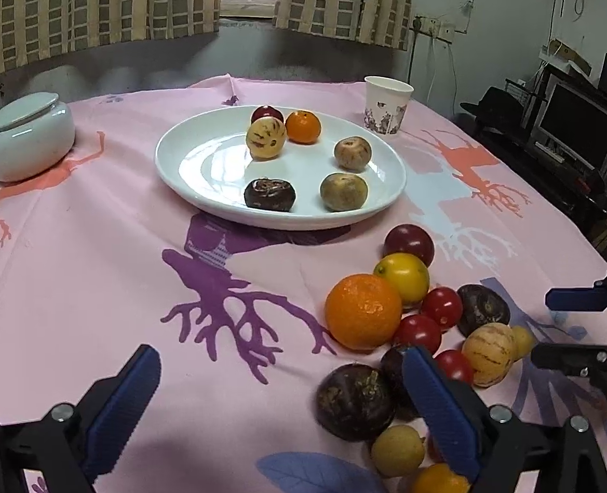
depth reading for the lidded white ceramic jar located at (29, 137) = 249 mm.
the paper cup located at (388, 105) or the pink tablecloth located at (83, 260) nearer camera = The pink tablecloth.
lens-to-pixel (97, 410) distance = 64 mm.
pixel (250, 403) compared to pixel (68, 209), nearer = Pixel (250, 403).
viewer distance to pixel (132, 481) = 107 mm.
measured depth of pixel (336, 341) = 189 mm.
